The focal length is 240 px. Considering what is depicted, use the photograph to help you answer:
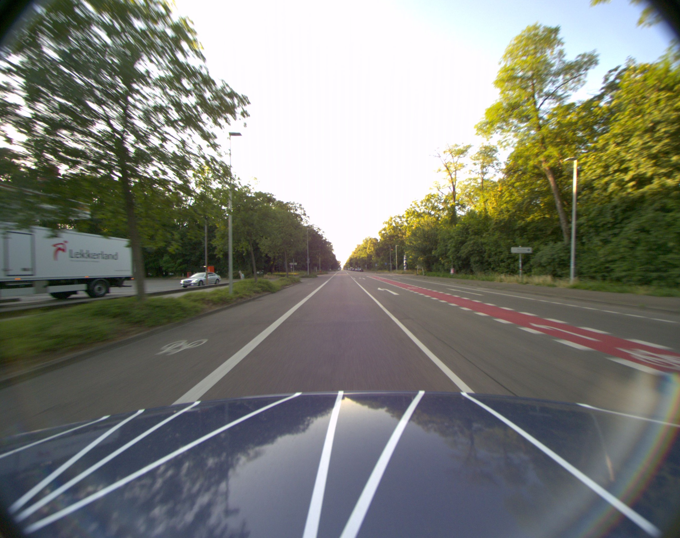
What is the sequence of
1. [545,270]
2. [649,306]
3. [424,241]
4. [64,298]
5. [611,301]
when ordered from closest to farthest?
[649,306]
[611,301]
[64,298]
[545,270]
[424,241]

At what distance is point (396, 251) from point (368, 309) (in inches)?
2452

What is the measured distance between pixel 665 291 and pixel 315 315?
16031 mm

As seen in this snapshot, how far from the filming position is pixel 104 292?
14.7 metres

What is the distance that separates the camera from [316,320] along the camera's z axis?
760cm

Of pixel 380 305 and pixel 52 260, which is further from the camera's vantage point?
pixel 52 260

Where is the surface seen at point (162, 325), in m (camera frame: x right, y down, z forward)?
(-4.94, 1.50, 6.60)

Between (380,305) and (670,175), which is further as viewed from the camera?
(670,175)

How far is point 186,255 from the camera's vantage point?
151 ft

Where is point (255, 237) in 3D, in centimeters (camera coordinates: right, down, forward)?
(-562, -224, 1559)

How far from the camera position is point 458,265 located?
34047mm

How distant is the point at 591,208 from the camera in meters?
17.0

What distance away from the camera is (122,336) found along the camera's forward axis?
5783 millimetres

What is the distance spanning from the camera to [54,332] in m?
4.88

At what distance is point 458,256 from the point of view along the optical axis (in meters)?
31.8

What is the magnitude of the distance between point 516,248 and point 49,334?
27.0 m

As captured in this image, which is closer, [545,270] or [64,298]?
[64,298]

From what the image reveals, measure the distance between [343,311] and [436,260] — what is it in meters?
38.0

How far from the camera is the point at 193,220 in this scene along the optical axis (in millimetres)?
8279

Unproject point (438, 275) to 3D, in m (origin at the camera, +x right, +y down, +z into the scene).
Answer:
(15.21, 0.54, 37.52)

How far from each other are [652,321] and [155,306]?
50.8 feet

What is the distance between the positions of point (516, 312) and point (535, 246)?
18204 mm

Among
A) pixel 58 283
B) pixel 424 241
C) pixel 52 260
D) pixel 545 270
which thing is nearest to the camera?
pixel 52 260
